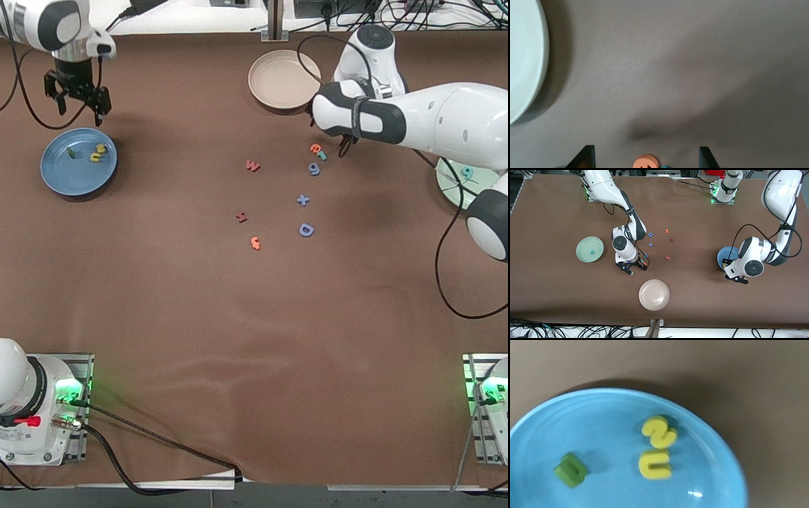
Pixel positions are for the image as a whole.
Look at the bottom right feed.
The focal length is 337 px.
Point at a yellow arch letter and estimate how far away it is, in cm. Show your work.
Location: (654, 464)
Opposite edges: (639, 467), (667, 463)
Apparent size = sqrt((667 - 639)^2 + (467 - 463)^2) = 28 px
Actual size ≈ 2.2 cm
Depth = focal length * actual size / apparent size = 337 * 2.2 / 28 = 26.5 cm
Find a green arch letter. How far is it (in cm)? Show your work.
Location: (572, 469)
Opposite edges: (561, 460), (582, 481)
Apparent size = sqrt((582 - 561)^2 + (481 - 460)^2) = 30 px
Actual size ≈ 2.3 cm
Depth = focal length * actual size / apparent size = 337 * 2.3 / 30 = 25.8 cm
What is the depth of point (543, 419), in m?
0.245
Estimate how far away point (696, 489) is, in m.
0.266
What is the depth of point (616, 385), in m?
0.243
